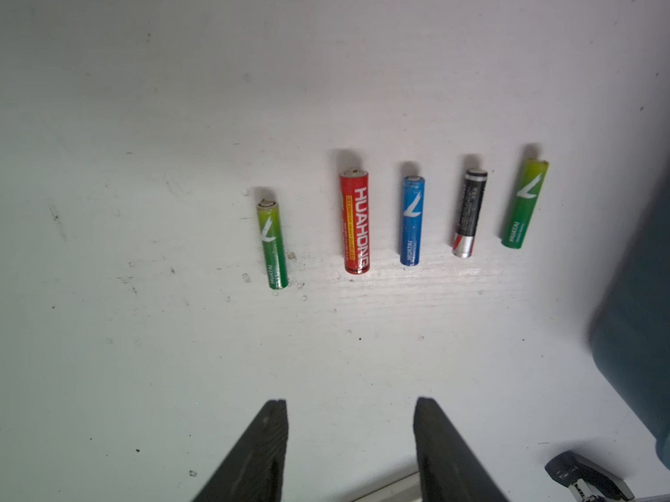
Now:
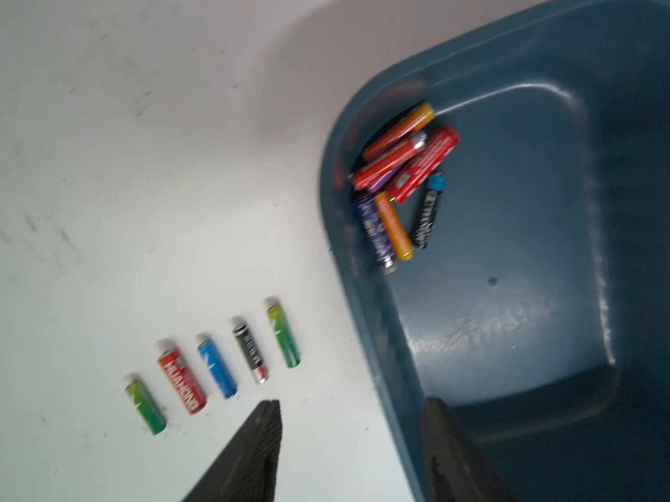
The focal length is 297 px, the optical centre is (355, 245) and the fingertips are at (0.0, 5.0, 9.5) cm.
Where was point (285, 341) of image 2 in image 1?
[525, 211]
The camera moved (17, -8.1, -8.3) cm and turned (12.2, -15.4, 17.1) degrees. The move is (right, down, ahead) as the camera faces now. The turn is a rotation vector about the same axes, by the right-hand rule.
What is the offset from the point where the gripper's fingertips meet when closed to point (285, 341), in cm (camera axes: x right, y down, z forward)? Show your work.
In image 1: (525, 211)
Lens distortion: small
Without the rotation = (525, 211) rotated by (-12.2, 15.4, -17.1) degrees = (634, 202)
Parallax in x = 634 - 285 = 349 px
Pixels from centre = 634 - 355 = 279 px
Depth = (focal length * move right - pixels from centre * move ahead) / parallax = (297 * 17 - 279 * (-8.3)) / 349 = (5049 - (-2315.7)) / 349 = 7364.7 / 349 = 21.1 cm
Right of the camera ~ -5.0 cm
Down from the camera ~ 6.4 cm
From the fingertips = (right, down, depth) - fingertips = (-5.0, 6.4, 21.1) - (0.0, 5.0, 9.5) = (-5.0, 1.4, 11.6) cm
Between the fingers? no
